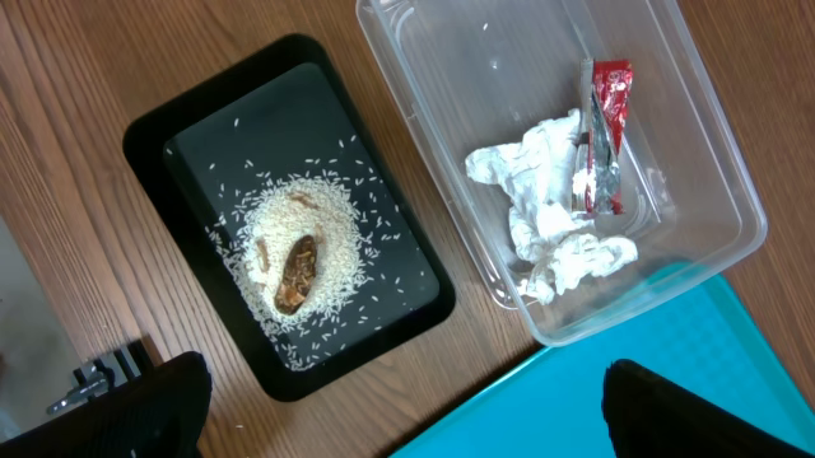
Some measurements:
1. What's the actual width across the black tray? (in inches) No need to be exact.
7in
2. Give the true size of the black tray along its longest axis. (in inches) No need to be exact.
About 11in.
